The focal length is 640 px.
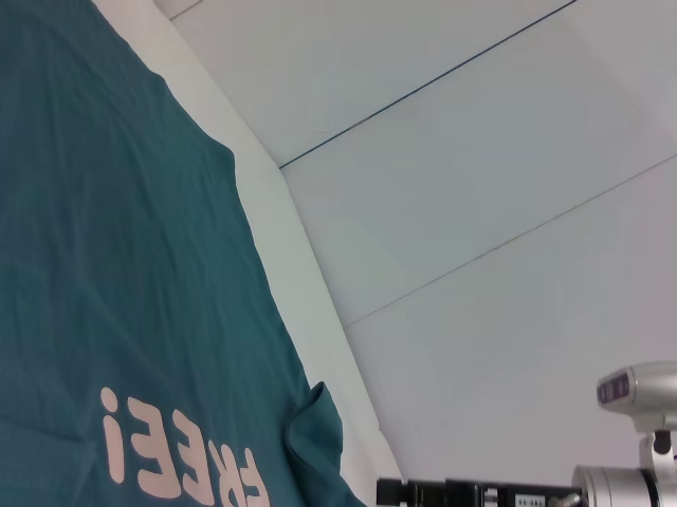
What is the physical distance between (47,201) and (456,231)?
822 millimetres

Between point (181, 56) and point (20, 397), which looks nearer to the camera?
point (20, 397)

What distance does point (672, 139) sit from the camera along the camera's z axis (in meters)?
1.03

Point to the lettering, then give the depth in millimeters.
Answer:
(190, 457), 378 millimeters

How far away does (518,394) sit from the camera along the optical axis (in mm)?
941

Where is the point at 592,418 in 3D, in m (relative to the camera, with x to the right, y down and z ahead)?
(0.356, 0.220, 0.888)

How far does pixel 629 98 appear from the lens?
1084mm

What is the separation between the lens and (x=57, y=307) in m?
0.33

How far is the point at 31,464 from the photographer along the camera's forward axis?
236 mm

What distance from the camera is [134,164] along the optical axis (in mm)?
533

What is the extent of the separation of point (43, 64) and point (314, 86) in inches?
29.53

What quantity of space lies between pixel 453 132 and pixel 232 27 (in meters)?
0.43

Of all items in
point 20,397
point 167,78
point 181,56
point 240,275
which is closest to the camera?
point 20,397

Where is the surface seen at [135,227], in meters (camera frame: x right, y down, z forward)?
(-0.142, -0.022, 0.469)

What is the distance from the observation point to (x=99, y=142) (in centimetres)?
48.8

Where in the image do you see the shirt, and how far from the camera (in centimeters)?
(117, 295), 39.1 centimeters

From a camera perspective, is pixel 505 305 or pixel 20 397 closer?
pixel 20 397

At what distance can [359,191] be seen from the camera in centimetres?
121.3

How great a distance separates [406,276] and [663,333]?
0.39m
